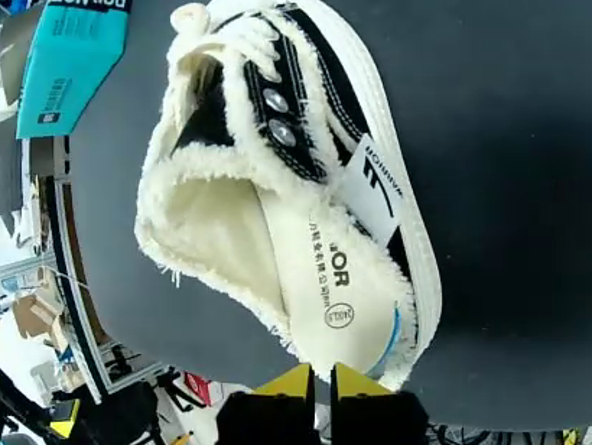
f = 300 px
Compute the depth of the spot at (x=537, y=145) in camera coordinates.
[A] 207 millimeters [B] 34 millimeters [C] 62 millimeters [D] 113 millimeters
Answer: [D]
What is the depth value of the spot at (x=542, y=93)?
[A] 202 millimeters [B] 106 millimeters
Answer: [B]
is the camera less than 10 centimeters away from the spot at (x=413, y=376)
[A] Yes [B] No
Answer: [B]
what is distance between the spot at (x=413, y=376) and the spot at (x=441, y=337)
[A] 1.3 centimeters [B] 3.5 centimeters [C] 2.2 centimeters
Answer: [B]
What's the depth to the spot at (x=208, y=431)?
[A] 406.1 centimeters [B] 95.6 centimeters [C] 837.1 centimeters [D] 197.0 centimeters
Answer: [D]
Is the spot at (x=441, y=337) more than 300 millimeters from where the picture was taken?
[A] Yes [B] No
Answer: [B]
